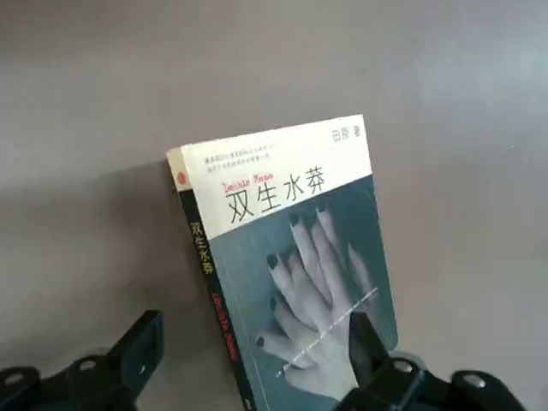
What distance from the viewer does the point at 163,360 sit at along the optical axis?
0.672ft

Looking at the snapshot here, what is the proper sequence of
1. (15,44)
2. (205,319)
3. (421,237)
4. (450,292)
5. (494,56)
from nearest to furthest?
(15,44) → (205,319) → (421,237) → (450,292) → (494,56)

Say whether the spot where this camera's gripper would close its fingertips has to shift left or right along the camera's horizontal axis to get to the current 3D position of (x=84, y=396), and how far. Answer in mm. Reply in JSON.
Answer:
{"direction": "left", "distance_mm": 38}

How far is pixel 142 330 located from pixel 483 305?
450mm

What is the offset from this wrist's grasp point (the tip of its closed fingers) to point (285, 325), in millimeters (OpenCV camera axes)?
(15, 22, 54)

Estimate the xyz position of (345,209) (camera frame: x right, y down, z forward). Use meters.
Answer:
(0.054, -0.001, 0.255)

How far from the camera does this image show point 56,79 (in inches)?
6.62

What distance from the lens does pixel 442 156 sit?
362mm

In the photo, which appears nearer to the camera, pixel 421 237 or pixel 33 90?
pixel 33 90

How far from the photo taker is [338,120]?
0.25 m

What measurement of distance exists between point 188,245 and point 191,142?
0.213 feet

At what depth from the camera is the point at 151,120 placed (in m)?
0.20

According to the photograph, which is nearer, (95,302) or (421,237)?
(95,302)

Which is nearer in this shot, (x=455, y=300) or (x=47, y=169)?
(x=47, y=169)

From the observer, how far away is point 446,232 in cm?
37.3

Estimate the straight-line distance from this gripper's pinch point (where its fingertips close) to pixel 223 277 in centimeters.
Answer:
3.3

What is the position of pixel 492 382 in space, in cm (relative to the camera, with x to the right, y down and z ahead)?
(5.9, 4.7, 8.9)

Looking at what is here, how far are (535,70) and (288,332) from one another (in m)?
0.54

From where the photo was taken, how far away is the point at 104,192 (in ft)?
0.60

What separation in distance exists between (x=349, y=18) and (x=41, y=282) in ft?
0.95

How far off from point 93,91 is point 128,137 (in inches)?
1.13

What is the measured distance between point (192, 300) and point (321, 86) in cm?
18.8

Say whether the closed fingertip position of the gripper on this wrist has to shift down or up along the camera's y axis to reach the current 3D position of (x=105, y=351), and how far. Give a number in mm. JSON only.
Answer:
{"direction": "down", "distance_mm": 29}

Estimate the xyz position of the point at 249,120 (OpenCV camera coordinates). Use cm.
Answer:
(-1.8, -6.3, 23.1)

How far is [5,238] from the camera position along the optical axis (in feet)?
0.53

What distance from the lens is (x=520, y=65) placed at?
45.4cm

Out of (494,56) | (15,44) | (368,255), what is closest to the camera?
(15,44)
